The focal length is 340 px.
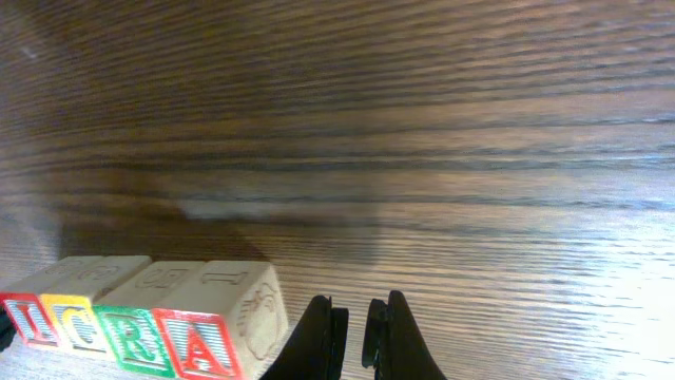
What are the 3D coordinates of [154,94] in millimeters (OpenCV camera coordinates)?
(-64, -33, 121)

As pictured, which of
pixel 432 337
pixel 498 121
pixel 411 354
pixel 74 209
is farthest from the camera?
pixel 74 209

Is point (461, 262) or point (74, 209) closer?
point (461, 262)

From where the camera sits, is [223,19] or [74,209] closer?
[223,19]

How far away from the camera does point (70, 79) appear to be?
0.133m

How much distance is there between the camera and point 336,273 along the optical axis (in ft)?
0.392

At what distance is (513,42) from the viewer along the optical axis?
0.080m

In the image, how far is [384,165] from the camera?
0.101m

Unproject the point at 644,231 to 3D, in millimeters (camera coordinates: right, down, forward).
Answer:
(77, 11, 84)

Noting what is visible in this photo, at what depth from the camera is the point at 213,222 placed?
0.430 feet

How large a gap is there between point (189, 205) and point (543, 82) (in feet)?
0.401

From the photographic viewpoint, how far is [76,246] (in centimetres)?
16.8

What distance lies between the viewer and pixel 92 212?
0.155 meters

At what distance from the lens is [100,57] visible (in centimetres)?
12.4

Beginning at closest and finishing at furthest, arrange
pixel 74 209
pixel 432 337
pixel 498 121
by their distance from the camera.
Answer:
pixel 498 121
pixel 432 337
pixel 74 209

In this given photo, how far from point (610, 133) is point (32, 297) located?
202 mm

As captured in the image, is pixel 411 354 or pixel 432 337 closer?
pixel 411 354

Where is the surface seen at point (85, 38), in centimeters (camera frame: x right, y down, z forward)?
(-9.0, -5.5, 12.3)

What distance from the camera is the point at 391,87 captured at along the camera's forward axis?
0.093 meters

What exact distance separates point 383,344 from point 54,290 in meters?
0.135

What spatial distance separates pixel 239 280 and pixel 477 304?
78mm

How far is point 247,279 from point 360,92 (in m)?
0.073

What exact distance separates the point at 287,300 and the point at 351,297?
0.089ft
